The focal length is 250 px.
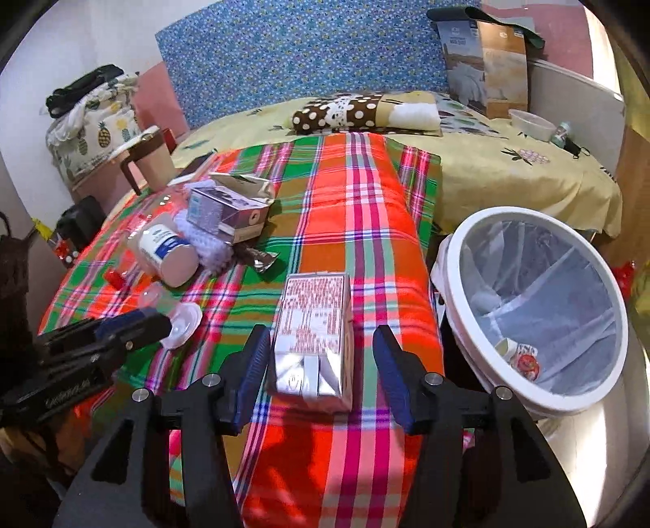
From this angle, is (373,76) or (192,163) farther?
(373,76)

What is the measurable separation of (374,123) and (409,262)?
2.059 feet

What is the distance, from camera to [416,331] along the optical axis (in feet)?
0.537

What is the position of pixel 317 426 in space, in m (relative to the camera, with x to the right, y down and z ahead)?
(0.000, 0.095, 0.132)

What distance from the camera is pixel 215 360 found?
17.1 cm

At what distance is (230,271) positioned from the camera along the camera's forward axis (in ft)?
0.780

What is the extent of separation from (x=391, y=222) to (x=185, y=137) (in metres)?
1.545

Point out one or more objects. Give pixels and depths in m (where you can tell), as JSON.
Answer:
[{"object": "white trash bin", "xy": [536, 309]}, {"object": "strawberry milk carton", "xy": [313, 337], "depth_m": 0.117}]

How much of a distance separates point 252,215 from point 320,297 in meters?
0.136

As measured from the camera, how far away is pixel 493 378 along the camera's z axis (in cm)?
13.1

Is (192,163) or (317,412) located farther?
(192,163)

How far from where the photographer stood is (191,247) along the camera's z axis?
231 millimetres

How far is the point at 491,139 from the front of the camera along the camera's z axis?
0.582 meters

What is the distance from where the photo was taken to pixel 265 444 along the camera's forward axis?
0.125 m

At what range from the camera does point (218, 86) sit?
1.124 metres

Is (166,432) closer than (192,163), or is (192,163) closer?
(166,432)

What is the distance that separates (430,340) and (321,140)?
39.6 cm

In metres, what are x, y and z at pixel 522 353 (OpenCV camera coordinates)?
(0.257, 0.104, 0.223)
